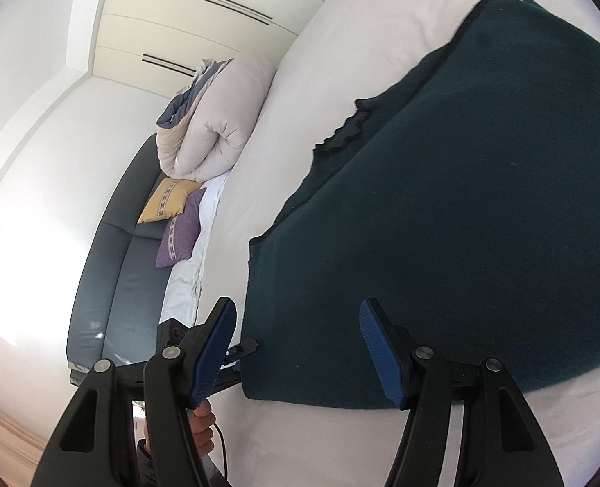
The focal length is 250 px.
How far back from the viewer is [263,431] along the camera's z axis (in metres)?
0.203

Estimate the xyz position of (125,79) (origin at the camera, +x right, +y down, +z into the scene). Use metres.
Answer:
(-1.849, -1.766, 1.771)

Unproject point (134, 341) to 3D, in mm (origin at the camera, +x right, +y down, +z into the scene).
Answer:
(-1095, 649, 1327)

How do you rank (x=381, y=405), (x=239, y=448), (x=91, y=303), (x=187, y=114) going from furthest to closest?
(x=91, y=303), (x=187, y=114), (x=239, y=448), (x=381, y=405)

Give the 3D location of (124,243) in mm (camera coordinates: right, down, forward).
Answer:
(-1231, -5, 1474)

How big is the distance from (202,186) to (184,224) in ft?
0.713

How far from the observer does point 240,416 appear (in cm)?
25.5

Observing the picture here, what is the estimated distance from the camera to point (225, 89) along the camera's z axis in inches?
31.98

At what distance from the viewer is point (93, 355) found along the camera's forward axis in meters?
1.168

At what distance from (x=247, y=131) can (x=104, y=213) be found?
1.348m

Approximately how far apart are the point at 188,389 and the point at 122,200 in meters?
1.897

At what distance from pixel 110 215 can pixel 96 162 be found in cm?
68.7

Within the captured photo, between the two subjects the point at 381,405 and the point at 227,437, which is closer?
the point at 381,405

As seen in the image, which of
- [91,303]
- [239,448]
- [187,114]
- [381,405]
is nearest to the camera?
[381,405]

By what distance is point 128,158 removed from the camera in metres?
1.746

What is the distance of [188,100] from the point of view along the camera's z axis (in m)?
0.890

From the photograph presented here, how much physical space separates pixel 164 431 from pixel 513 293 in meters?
0.133

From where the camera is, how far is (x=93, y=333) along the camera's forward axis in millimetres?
1220

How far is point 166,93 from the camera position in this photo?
6.613ft

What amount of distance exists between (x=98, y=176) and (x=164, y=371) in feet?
7.666

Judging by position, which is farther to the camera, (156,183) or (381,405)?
(156,183)

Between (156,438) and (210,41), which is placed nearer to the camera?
(156,438)

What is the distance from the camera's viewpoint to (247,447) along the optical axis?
0.703ft
